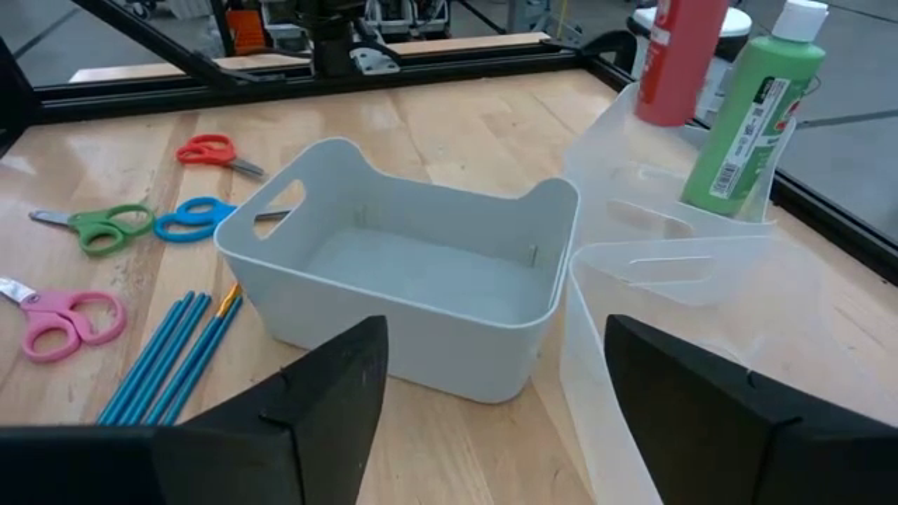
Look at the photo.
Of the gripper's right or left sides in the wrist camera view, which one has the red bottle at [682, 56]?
right
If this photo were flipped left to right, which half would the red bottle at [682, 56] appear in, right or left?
left
